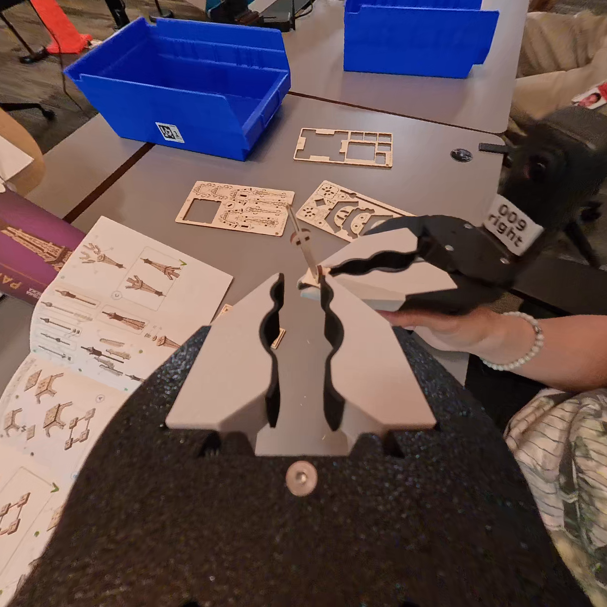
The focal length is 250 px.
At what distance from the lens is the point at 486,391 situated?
1.015 feet

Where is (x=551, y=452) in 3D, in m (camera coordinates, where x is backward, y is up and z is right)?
(-0.227, -0.133, 0.221)

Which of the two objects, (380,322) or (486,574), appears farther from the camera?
(380,322)

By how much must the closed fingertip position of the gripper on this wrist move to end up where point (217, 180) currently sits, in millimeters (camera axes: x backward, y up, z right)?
(-270, 191, -143)

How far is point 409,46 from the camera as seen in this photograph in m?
0.509

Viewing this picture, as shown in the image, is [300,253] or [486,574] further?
[300,253]

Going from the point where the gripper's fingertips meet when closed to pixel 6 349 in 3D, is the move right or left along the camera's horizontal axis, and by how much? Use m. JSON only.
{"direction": "left", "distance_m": 0.355}

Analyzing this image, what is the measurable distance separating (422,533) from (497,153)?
57.0cm

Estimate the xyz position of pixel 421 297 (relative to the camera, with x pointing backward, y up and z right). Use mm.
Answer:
(-158, 4, 73)

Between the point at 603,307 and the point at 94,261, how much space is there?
0.635 m

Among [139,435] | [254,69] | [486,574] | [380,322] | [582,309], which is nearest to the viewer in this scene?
[486,574]

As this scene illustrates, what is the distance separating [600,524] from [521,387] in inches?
5.61

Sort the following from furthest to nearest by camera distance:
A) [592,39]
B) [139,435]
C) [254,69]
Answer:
[592,39], [254,69], [139,435]

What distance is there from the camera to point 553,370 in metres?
0.265

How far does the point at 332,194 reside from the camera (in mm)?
396

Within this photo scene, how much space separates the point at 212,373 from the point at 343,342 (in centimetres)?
4.3

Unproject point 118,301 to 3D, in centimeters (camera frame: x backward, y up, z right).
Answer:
(-28.6, 0.2, -20.8)

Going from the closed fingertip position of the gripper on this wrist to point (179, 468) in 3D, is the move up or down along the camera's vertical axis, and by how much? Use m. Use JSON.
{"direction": "down", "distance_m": 0.048}

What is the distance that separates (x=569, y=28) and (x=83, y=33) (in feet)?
12.346

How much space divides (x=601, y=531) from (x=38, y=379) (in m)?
0.507

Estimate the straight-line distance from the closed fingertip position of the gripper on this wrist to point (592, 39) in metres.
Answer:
1.204

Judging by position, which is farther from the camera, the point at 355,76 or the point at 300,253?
the point at 355,76

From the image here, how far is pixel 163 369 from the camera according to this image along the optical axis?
0.256 ft

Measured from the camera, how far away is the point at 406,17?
1.555ft

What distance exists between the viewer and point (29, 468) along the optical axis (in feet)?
0.813

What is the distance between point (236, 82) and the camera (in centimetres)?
50.6

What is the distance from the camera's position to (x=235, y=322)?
0.320 feet
